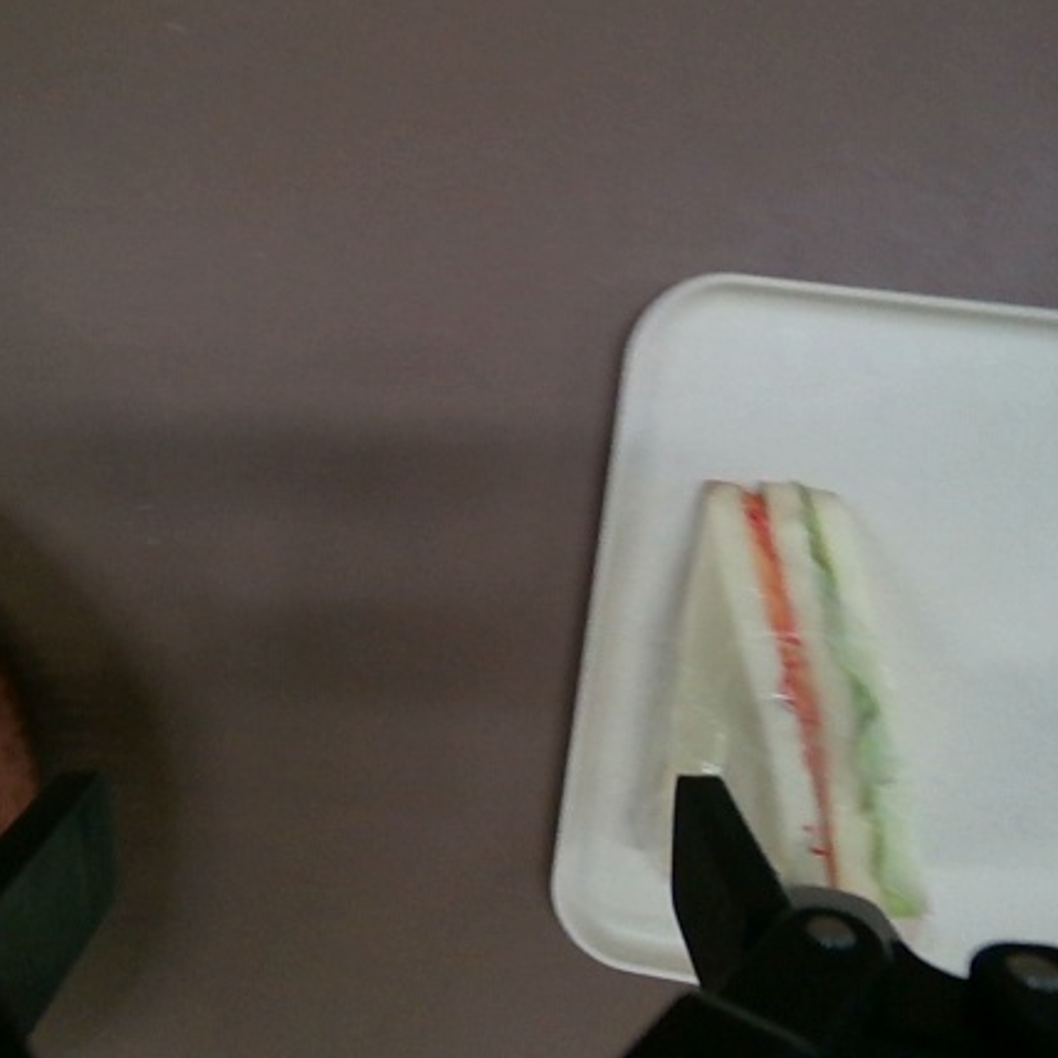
To move the sandwich farther from the frame's centre, would a right or left pan of the camera help?
left
If every pixel's y were replaced by height minus y, which side would the sandwich land on, left or right?
right
If a hook dragged the tray at (1044,470) horizontally until it lined up with the picture's centre, would it move right or left?
left
Is it false that the tray at (1044,470) sits right of the photo's centre?
no
